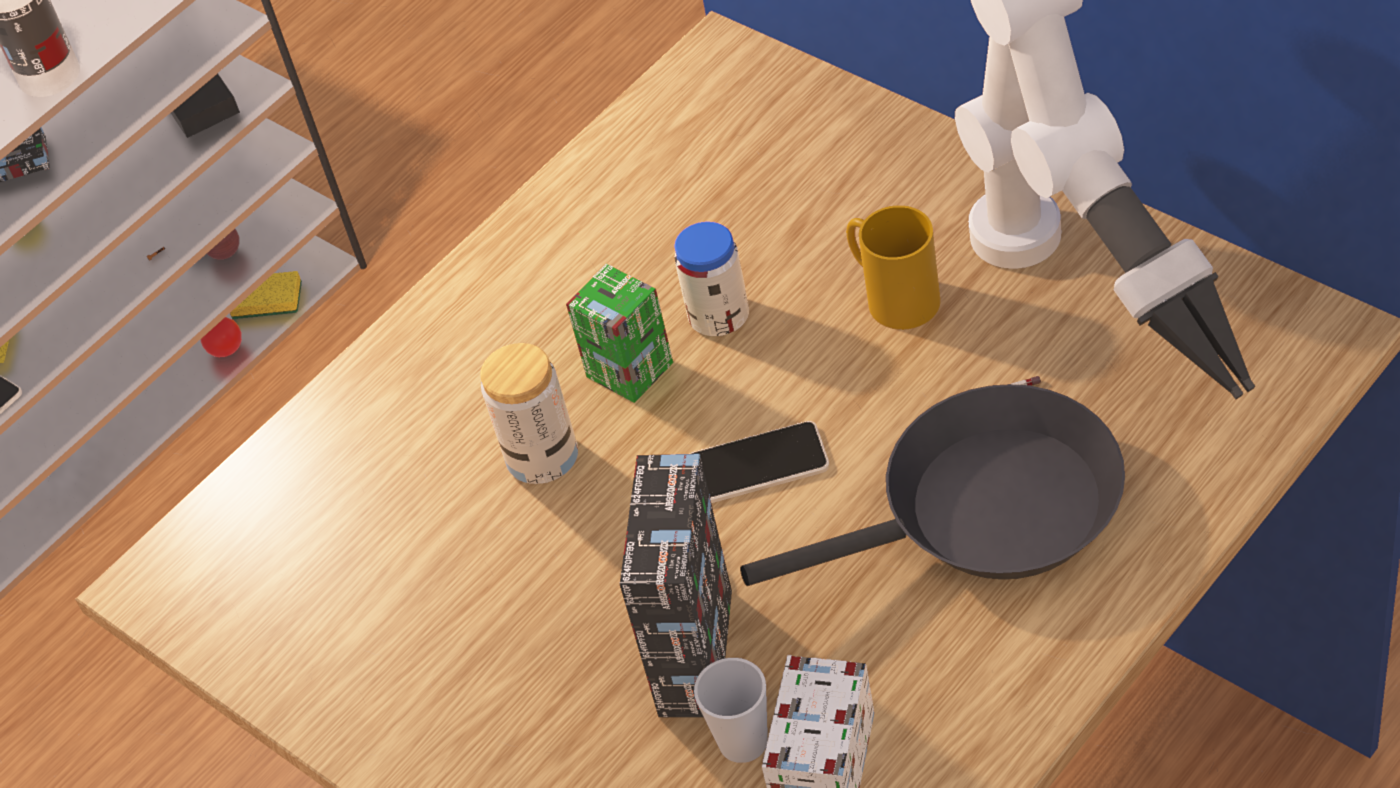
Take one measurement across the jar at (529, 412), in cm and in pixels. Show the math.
Real size ≈ 7.7 cm
Endpoints: (493, 425), (564, 401)
Size in pixels = sqrt((564 - 493)^2 + (425 - 401)^2) = 75 px
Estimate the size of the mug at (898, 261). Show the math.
Real size ≈ 13.3 cm
Endpoints: (881, 208), (919, 325)
Size in pixels = sqrt((919 - 881)^2 + (325 - 208)^2) = 123 px
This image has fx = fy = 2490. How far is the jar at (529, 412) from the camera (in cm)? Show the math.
Depth = focal length * real size / size in pixels = 2490 * 7.7 / 75 = 255.6 cm
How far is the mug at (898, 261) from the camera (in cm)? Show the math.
Depth = focal length * real size / size in pixels = 2490 * 13.3 / 123 = 269.2 cm
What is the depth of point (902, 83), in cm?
292.5
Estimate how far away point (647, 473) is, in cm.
234.0
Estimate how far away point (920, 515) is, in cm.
253.9
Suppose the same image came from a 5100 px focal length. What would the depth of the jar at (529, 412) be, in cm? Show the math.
Depth = focal length * real size / size in pixels = 5100 * 7.7 / 75 = 523.6 cm
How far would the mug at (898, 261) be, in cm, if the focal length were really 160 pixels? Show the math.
Depth = focal length * real size / size in pixels = 160 * 13.3 / 123 = 17.3 cm
